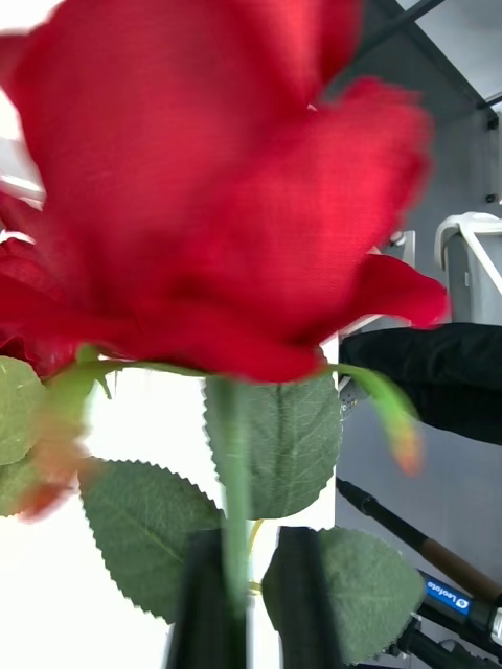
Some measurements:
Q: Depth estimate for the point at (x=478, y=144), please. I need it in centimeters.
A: Maybe 244.7 cm.
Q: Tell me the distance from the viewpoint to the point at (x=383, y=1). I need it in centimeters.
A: Looks like 184.3 cm.
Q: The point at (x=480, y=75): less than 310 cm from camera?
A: Yes.
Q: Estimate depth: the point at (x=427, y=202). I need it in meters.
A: Roughly 2.039 m.
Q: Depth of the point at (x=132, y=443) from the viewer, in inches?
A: I'd say 10.4 in.
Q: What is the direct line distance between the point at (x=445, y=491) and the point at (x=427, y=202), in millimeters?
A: Best guess: 1450 mm.
